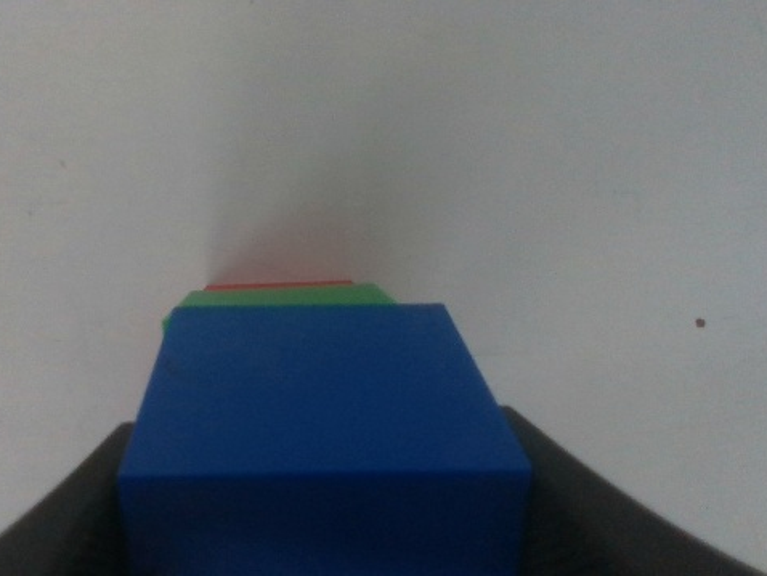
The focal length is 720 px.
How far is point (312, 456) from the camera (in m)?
0.103
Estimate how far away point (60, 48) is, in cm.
23.9
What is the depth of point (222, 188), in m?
0.244
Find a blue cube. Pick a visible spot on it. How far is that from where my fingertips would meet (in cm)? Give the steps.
Where the fingertips would meet: pixel (330, 465), depth: about 11.9 cm
Blue cube: pixel (326, 461), depth: about 10.2 cm
Ahead = object depth - fingertip depth = 10.2 - 11.9 = -1.7 cm
Right of the fingertips: about -0.1 cm
Down from the fingertips: about -0.5 cm
Straight-line distance = sqrt(ahead^2 + right^2 + down^2) = sqrt((-1.7)^2 + (-0.1)^2 + (-0.5)^2) = 1.8 cm
